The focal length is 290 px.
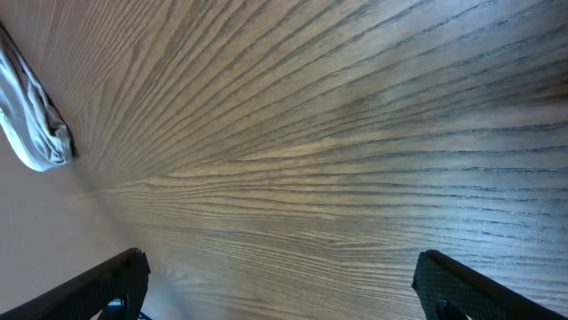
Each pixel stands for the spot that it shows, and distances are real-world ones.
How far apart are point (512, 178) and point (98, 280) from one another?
150mm

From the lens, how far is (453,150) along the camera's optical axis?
5.01 inches

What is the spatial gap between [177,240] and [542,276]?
0.380 m

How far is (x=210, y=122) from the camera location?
9.06 inches

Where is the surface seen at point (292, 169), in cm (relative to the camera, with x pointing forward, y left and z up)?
(19.6, -0.8, -0.7)

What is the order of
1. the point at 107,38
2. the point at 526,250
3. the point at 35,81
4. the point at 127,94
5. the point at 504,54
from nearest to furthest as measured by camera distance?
the point at 504,54 < the point at 526,250 < the point at 107,38 < the point at 127,94 < the point at 35,81

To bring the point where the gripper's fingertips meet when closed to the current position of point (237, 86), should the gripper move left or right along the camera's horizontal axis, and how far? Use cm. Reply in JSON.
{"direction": "left", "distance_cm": 2.9}

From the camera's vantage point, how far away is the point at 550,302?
0.426ft

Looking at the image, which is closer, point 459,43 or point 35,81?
point 459,43

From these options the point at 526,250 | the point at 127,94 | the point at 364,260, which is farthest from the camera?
the point at 127,94

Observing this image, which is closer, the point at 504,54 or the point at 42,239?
the point at 504,54

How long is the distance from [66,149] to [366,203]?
55.2 cm

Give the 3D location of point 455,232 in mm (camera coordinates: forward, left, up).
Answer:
(143, -87, -37)

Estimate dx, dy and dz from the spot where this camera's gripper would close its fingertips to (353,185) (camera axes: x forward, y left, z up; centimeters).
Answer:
(7.5, -4.3, 1.9)

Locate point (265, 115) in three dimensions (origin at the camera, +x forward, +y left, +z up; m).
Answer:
(0.189, 0.010, 0.029)

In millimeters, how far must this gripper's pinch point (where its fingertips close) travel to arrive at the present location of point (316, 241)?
124

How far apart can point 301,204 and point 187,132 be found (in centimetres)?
12.4

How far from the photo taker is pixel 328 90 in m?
0.152

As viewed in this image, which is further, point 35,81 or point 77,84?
point 35,81

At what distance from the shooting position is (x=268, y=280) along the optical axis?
288mm

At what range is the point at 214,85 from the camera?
20.8 centimetres

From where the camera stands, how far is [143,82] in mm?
268

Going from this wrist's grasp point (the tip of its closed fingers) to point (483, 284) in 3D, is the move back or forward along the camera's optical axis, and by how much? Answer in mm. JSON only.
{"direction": "back", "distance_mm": 27}

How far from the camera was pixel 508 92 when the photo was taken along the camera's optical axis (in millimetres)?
106

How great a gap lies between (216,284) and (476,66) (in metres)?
0.373

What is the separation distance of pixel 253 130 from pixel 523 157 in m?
0.148

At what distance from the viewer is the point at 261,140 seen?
202mm
